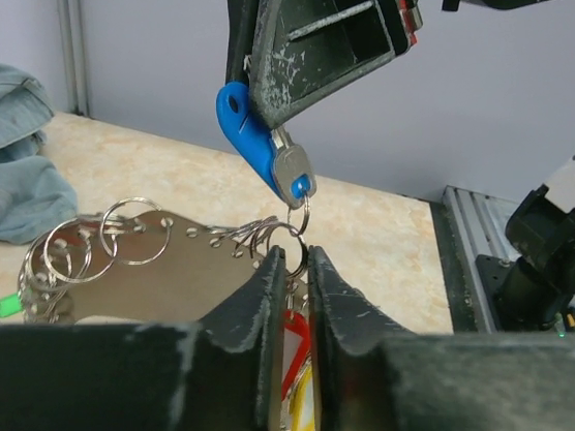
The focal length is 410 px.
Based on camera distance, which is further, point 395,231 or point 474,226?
point 474,226

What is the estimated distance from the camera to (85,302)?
0.158 metres

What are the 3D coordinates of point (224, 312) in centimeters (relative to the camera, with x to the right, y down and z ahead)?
(-1.3, 2.1, 8.7)

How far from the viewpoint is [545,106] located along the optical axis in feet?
2.104

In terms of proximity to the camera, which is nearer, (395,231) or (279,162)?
(279,162)

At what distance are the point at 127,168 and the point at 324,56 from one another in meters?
0.530

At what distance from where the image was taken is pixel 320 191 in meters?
0.656

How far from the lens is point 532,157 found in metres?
0.689

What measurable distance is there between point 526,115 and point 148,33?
66.6cm

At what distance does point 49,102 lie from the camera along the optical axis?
1.843 feet

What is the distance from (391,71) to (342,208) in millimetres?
246

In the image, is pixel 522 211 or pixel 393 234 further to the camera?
pixel 393 234

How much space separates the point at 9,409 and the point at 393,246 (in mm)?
558

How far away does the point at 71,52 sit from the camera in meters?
0.737

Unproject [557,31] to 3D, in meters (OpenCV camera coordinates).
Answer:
(0.405, -0.276, 0.584)

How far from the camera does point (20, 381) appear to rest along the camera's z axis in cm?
3.2

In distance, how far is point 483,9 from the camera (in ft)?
1.931

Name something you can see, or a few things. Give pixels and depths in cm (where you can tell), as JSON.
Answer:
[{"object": "key", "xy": [290, 167], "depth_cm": 13.6}, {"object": "keyring", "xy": [297, 237]}]
